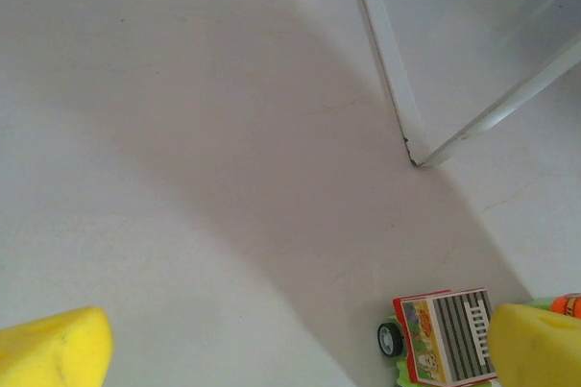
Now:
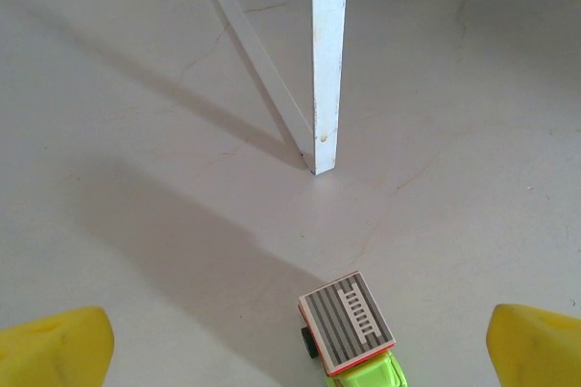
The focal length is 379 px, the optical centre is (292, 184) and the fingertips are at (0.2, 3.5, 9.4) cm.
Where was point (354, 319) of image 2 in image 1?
[476, 337]
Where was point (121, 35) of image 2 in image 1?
out of view
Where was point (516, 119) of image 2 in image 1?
out of view
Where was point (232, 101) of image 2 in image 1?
[345, 53]
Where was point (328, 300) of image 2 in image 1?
[455, 309]
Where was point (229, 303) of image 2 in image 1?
[309, 273]
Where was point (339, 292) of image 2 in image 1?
[465, 304]
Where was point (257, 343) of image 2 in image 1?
[331, 324]
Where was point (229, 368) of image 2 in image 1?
[300, 344]
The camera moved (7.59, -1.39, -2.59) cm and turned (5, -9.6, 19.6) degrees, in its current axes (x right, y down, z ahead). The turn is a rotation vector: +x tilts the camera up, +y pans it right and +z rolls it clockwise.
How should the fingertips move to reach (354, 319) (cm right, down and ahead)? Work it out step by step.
In image 1: (476, 337)
Lens distortion: small
Without the rotation = (476, 337) rotated by (-5, 9.6, -19.6) degrees = (625, 302)
Shift in x = 625 − 354 = 271 px
Pixels from centre = 625 − 292 = 333 px
Depth = (focal length × move right − pixels from centre × move ahead) / shift = (379 × 7.59 − 333 × (-2.59)) / 271 = (2876.61 − (-862.47)) / 271 = 3739.08 / 271 = 13.8 cm
Right of the camera = (x − centre x) × depth / focal length = (354 − 292) × 13.8 / 379 = 2.3 cm
Down from the camera = (y − centre y) × depth / focal length = (319 − 184) × 13.8 / 379 = 4.9 cm
Offset = (right, down, depth) − fingertips = (2.3, 4.9, 13.8) − (0.2, 3.5, 9.4) = (2.1, 1.4, 4.4) cm
Between the fingers? no
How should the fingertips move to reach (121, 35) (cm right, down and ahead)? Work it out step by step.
In image 1: out of view, so can't triangulate
Depth ≈ 26.1 cm
Right of the camera ≈ -11.9 cm
Down from the camera ≈ -10.4 cm
Offset = (right, down, depth) − fingertips = (-11.9, -10.4, 26.1) − (0.2, 3.5, 9.4) = (-12.1, -13.9, 16.7) cm
Between the fingers? no
